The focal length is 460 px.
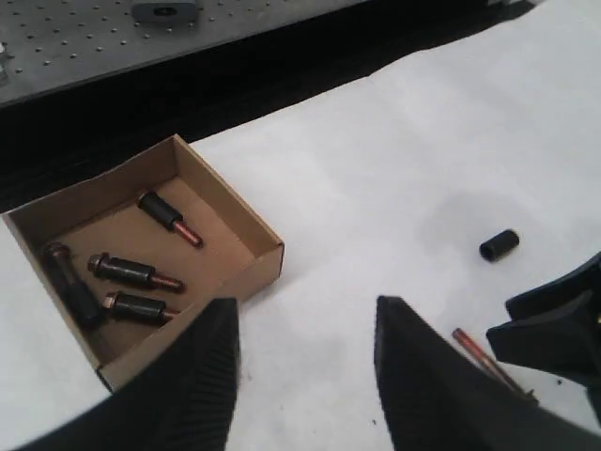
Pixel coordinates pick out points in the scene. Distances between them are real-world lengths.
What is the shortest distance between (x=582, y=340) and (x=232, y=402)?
20.7 centimetres

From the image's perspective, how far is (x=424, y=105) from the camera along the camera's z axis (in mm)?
522

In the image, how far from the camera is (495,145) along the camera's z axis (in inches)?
19.46

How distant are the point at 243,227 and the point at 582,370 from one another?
24.3 cm

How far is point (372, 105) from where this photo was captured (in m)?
0.517

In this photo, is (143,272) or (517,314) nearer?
(517,314)

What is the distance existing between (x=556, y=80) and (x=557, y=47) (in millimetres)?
70

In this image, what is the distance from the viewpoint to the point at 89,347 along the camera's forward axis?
0.293m

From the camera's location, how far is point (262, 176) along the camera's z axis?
1.459 ft

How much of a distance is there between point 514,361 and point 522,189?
0.227 metres

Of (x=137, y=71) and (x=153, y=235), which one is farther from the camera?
(x=137, y=71)

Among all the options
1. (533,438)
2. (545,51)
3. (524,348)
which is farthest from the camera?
(545,51)

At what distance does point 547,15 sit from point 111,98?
58.1cm

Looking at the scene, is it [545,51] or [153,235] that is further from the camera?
[545,51]

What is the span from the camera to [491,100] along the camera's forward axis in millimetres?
536

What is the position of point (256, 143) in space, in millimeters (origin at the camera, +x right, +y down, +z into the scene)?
(-45, -63, 469)

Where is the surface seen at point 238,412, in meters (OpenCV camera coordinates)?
(-0.043, 0.141, 0.318)

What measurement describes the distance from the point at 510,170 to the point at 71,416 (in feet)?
1.431

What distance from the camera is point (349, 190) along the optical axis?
1.455 feet

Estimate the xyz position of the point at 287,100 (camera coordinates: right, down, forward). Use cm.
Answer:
(-1.5, -11.9, 52.1)

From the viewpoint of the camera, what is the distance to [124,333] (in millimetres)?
340

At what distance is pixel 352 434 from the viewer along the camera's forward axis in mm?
316

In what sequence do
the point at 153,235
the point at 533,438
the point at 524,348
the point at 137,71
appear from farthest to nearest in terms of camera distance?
1. the point at 137,71
2. the point at 153,235
3. the point at 524,348
4. the point at 533,438
